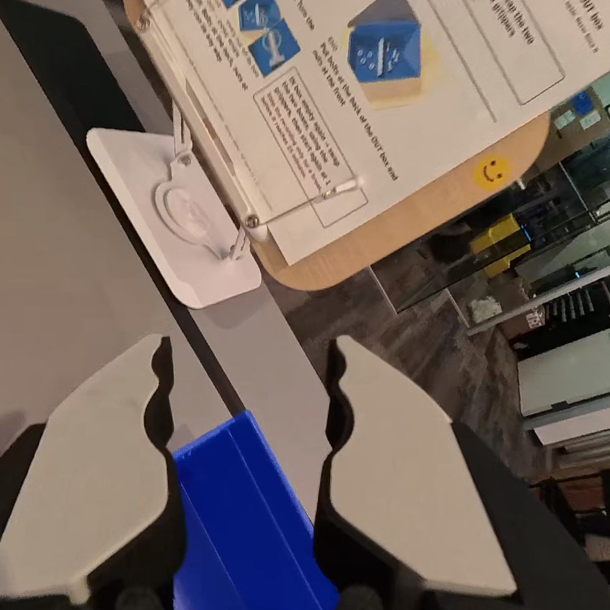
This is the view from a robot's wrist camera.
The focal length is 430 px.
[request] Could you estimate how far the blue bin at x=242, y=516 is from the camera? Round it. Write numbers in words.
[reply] thirty-two centimetres
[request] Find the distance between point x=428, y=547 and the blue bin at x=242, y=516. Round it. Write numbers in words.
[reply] thirty centimetres
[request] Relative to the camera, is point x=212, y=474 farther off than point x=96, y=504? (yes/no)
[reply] yes
